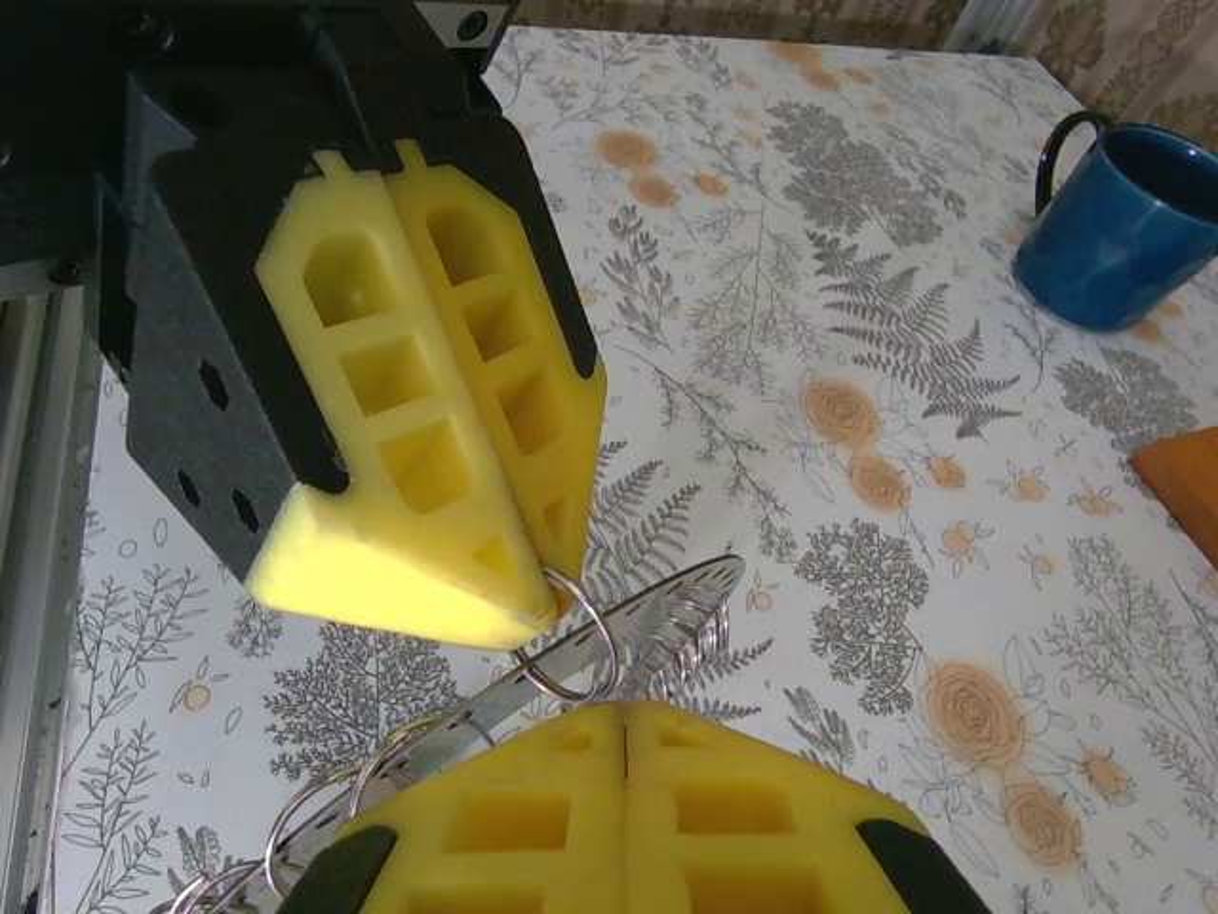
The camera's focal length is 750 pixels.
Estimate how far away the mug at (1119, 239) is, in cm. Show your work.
Real size ~ 11.6 cm
Endpoints: (1097, 329), (1148, 126)
Size in the image = sqrt((1148 - 1097)**2 + (329 - 126)**2) = 209 px
Distance from the camera = focal length * real size / size in the image = 750 * 11.6 / 209 = 41.6 cm
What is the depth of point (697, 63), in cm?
53.4
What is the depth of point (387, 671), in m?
0.254
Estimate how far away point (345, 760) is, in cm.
23.6
